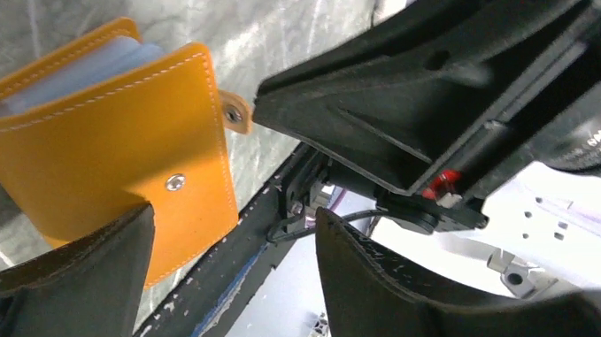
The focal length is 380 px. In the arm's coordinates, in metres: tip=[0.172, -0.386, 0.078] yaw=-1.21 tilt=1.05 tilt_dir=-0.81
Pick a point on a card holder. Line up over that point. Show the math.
Card holder: at (118, 146)
Spot straight below the gripper: (193, 197)
Error right in the image ≈ -0.026 m
Error up in the image ≈ 0.033 m
Image right, in the arm's axes = (cos(yaw), sin(yaw)) = (cos(-1.21), sin(-1.21)) = (0.353, -0.936)
Image up, in the arm's axes = (-sin(yaw), cos(yaw)) = (0.936, 0.353)
Move = error right × image right + error up × image up = -0.026 × (0.353, -0.936) + 0.033 × (0.936, 0.353) = (0.022, 0.036) m
Target = tip + move = (0.172, -0.386) + (0.022, 0.036) = (0.194, -0.350) m
Length of the move = √(0.022² + 0.036²) = 0.042 m
Lined up already (within 0.02 m)? 0.042 ≥ 0.02, so no
